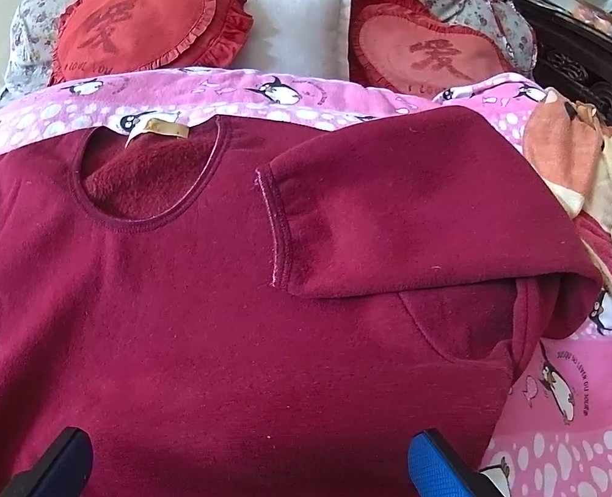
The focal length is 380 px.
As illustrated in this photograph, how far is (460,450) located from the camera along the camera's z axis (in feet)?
0.399

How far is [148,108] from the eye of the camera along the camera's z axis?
0.308 m

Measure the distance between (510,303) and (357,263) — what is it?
87 mm

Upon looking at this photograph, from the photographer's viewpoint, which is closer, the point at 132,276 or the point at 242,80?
the point at 132,276

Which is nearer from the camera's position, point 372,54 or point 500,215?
point 500,215

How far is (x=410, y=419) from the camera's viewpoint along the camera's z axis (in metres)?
0.137

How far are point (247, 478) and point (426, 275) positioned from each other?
122mm

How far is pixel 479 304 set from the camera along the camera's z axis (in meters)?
0.176

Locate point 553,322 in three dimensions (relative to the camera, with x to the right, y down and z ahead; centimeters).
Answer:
(17.8, 4.0, 22.3)

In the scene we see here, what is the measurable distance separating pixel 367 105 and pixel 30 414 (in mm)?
358

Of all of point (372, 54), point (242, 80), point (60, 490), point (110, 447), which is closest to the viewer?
point (60, 490)

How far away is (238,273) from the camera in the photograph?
0.647 feet

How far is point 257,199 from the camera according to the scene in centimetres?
20.9

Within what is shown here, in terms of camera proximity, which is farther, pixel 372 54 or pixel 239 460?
pixel 372 54

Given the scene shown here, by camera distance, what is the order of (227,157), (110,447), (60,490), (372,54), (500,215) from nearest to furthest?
(60,490) → (110,447) → (500,215) → (227,157) → (372,54)

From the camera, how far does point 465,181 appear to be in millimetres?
194

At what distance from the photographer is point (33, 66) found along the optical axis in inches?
26.22

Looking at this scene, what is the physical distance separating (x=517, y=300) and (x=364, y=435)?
0.350ft

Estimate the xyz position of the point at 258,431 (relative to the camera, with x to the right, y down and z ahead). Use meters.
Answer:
(-0.018, 0.074, 0.139)

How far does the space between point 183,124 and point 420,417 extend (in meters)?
0.262

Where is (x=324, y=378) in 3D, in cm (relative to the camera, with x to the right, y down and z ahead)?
(0.9, 5.5, 15.5)

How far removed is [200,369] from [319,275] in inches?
2.89

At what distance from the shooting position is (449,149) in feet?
0.651
